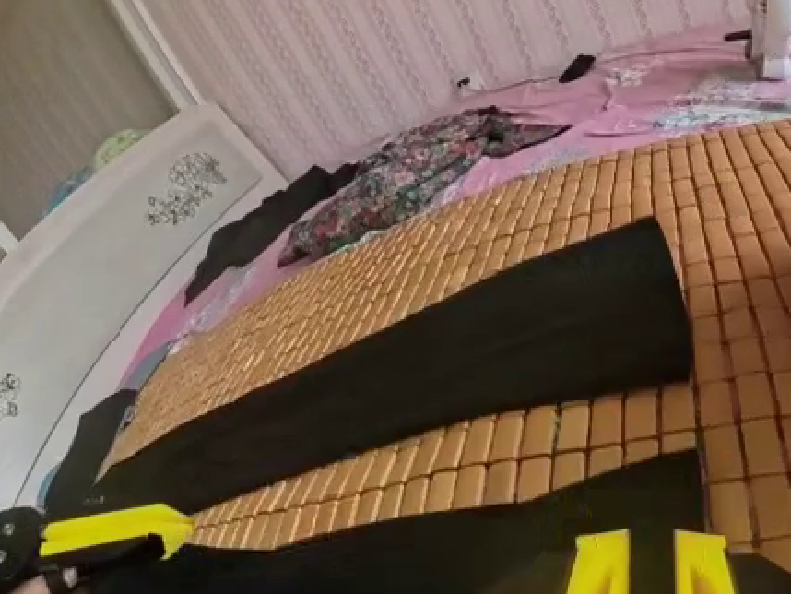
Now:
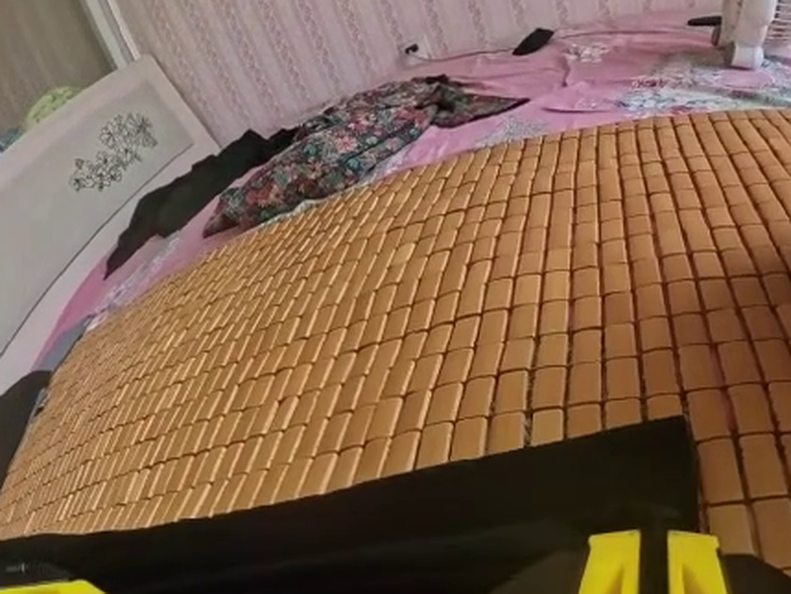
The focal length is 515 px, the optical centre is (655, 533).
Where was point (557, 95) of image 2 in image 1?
[598, 119]
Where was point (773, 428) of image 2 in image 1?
[775, 413]
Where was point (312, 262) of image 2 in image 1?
[377, 288]
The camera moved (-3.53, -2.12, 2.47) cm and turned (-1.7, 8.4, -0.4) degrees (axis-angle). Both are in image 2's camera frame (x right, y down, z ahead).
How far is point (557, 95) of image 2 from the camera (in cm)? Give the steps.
Same point in image 1: (598, 119)
Lens distortion: too large to triangulate
Depth ~ 63.0 cm
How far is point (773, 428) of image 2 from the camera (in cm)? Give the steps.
Same point in image 1: (775, 413)
Lens distortion: small
With the camera's turn undone = (775, 413) rotated by (1.7, -8.4, 0.4) degrees = (699, 400)
Parallax in x = 699 - 773 = -74 px
Pixels from centre = 699 - 655 = 44 px
Depth = (focal length * move right - pixels from centre * move ahead) / parallax = (515 * (-3.53) - 44 * 2.47) / (-74) = (-1817.95 - 108.68) / (-74) = -1926.63 / (-74) = 26.0 cm
